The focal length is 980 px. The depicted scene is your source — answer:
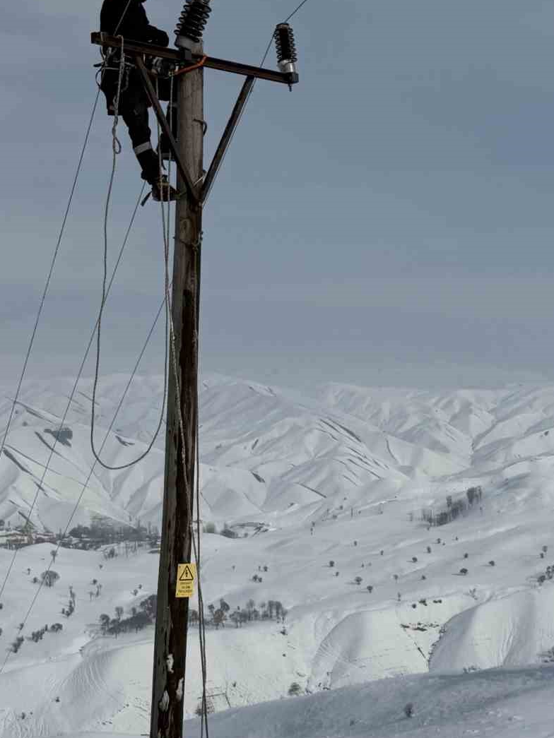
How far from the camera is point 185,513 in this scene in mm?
9574

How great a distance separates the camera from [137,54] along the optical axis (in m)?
9.62

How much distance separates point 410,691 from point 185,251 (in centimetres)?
3129

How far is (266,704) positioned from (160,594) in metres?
36.5

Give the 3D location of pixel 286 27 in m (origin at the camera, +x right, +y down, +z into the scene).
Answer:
(0.10, -3.68, 10.46)

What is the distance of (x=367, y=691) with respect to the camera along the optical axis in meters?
38.9

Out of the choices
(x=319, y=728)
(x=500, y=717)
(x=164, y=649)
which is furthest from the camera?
(x=319, y=728)

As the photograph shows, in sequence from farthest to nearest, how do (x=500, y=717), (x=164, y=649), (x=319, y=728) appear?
1. (x=319, y=728)
2. (x=500, y=717)
3. (x=164, y=649)

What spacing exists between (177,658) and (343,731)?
92.4 ft

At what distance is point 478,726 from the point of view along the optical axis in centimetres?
3033

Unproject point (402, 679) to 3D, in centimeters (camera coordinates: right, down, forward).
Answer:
(500, 1242, 3986)

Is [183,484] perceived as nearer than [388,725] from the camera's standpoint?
Yes

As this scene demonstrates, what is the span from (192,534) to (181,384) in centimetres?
148

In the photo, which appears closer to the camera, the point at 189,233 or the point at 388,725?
the point at 189,233

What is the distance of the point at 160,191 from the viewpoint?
9894mm

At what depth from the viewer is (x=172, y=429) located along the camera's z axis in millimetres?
9703

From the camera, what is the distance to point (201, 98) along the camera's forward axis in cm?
990

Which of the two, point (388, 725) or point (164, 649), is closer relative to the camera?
point (164, 649)

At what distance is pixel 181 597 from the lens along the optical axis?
374 inches

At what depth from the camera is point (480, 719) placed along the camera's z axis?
30948mm

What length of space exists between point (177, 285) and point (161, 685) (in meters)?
3.86

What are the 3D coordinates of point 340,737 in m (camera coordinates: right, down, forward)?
(2.21, 12.84, 34.74)

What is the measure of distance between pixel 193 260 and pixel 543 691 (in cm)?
2706
